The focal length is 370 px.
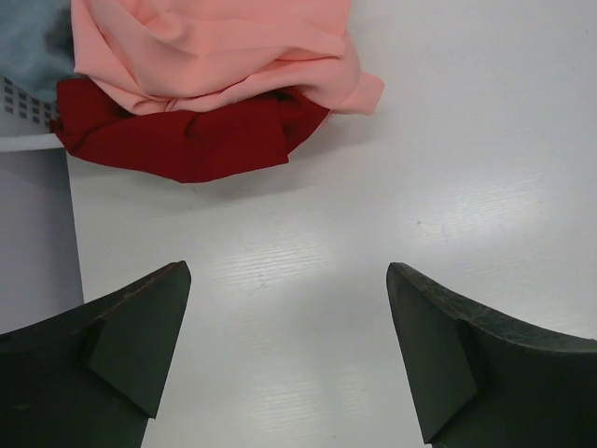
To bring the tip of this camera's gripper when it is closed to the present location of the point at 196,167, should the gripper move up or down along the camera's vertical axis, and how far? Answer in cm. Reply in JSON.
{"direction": "up", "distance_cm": 7.2}

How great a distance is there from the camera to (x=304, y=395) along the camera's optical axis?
0.395m

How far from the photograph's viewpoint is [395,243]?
41.1 cm

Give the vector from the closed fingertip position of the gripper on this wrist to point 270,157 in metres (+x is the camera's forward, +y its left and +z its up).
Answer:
(0.172, 0.022, 0.080)

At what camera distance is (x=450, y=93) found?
429 mm

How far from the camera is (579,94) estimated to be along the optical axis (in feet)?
1.386

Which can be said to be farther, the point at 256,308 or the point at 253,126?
the point at 256,308

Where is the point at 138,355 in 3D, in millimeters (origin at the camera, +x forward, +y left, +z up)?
(105, 47, -36)

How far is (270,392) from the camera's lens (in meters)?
0.397

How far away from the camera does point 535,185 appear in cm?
41.2

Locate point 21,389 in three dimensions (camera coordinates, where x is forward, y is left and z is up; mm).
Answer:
(62, 48, -27)

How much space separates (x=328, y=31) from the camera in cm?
31.4

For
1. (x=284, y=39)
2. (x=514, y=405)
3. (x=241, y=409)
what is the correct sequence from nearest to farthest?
(x=514, y=405)
(x=284, y=39)
(x=241, y=409)

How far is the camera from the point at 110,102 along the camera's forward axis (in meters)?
0.337

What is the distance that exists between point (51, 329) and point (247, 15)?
12.09 inches

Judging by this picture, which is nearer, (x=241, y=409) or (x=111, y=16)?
(x=111, y=16)

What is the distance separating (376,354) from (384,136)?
0.247 metres

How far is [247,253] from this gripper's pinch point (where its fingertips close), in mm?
273

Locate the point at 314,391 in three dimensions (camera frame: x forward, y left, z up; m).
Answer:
(0.395, -0.015, -0.176)

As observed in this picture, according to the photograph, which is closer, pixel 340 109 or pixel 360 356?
pixel 340 109

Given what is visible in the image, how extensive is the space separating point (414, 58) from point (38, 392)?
1.564ft

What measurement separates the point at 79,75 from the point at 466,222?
0.420 meters

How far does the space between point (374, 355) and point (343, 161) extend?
219mm

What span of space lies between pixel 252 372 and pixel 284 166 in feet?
0.771

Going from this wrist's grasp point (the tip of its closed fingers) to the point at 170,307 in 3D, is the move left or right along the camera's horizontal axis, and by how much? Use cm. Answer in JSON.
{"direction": "left", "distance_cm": 4.1}

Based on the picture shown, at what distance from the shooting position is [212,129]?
0.323 metres

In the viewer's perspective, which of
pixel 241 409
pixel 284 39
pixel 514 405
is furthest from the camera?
pixel 241 409
